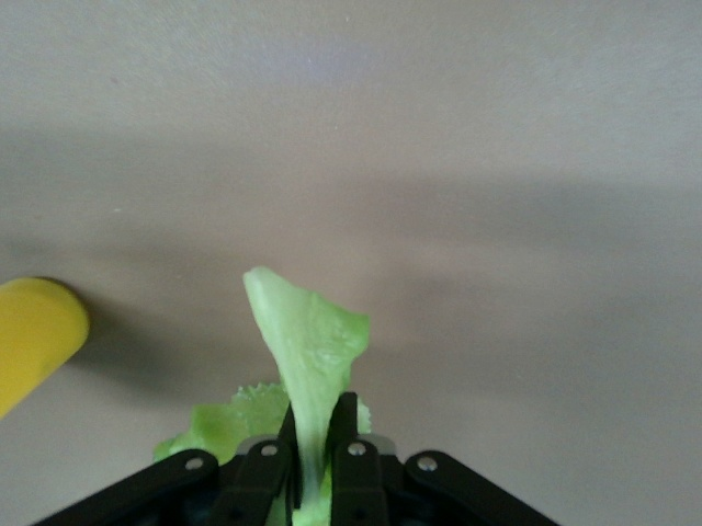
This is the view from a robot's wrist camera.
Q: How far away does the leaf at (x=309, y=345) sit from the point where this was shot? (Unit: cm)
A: Depth: 14.5 centimetres.
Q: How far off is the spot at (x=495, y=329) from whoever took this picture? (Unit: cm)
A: 21.2 centimetres or so.
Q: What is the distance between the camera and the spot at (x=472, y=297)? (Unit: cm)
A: Depth: 20.6 centimetres.
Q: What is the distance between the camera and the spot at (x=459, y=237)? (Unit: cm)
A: Roughly 19.7 centimetres from the viewpoint.
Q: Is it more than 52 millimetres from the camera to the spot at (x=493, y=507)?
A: yes
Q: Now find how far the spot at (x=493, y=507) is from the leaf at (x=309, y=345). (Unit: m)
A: Looks like 0.074 metres.
